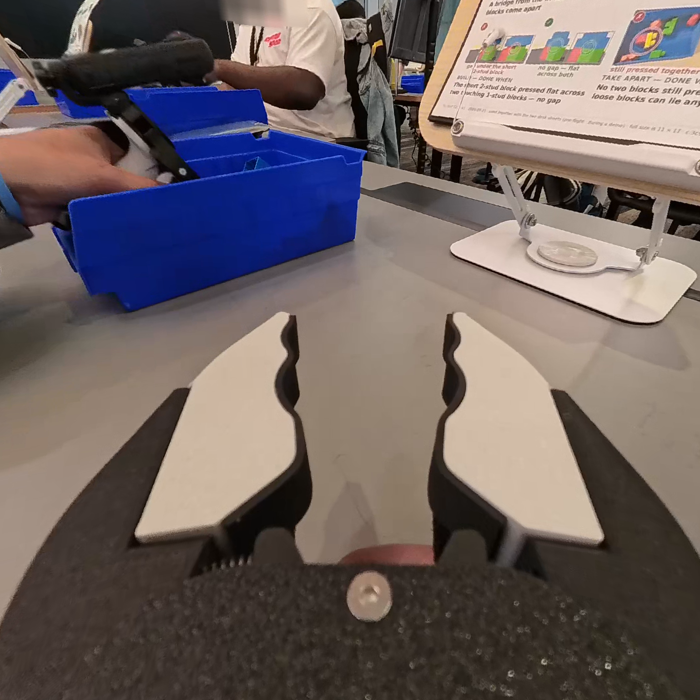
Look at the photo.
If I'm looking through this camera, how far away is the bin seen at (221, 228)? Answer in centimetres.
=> 34.5 cm
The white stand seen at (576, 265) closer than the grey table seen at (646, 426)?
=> no
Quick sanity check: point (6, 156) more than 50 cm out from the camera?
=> no
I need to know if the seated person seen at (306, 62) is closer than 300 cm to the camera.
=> yes
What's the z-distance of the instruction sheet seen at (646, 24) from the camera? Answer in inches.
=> 9.5 in
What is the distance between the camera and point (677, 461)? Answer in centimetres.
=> 19.9 cm
